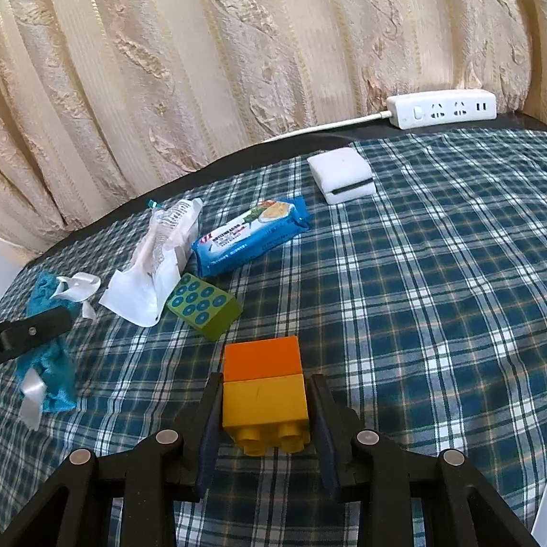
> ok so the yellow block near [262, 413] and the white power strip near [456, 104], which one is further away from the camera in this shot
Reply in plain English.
Checking the yellow block near [262, 413] against the white power strip near [456, 104], the farther from the camera turns out to be the white power strip.
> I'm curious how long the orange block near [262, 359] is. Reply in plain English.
At full length, the orange block near [262, 359] measures close to 3.0 cm.
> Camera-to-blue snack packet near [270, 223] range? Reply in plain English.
The distance between the lens and the blue snack packet near [270, 223] is 20.9 cm.
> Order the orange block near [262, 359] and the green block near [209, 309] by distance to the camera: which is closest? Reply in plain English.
Of the orange block near [262, 359] and the green block near [209, 309], the lower depth value goes to the orange block.
